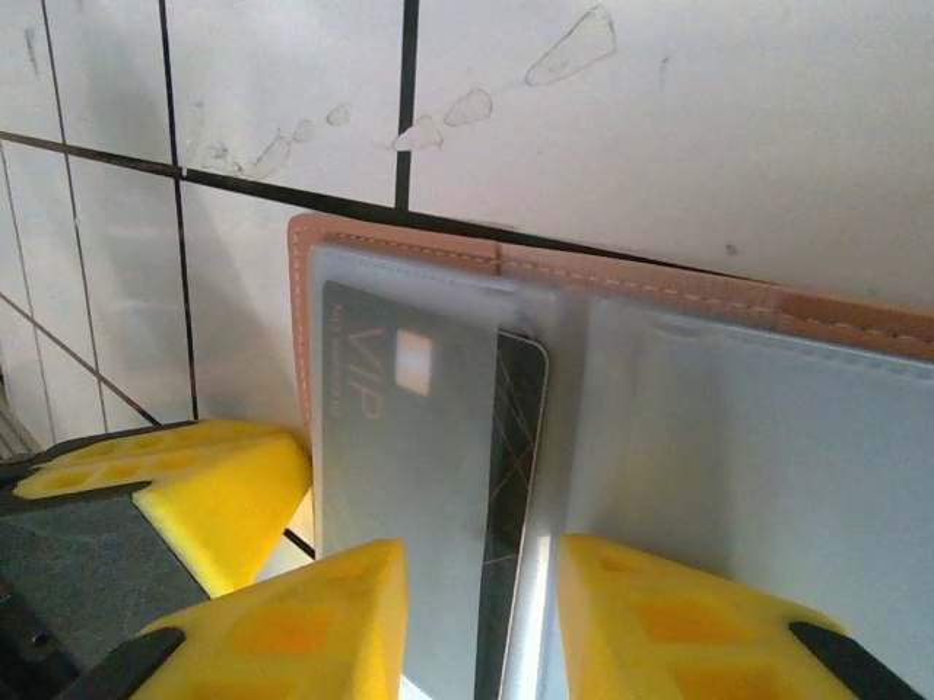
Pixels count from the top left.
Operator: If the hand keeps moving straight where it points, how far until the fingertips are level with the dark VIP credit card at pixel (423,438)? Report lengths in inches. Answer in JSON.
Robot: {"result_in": 0.9}
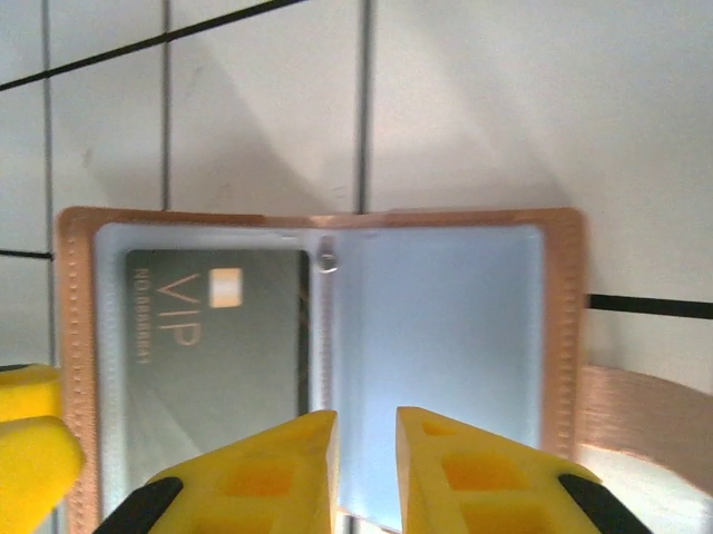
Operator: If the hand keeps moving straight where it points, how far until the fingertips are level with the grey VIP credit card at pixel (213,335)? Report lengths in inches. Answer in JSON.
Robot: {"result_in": 1.5}
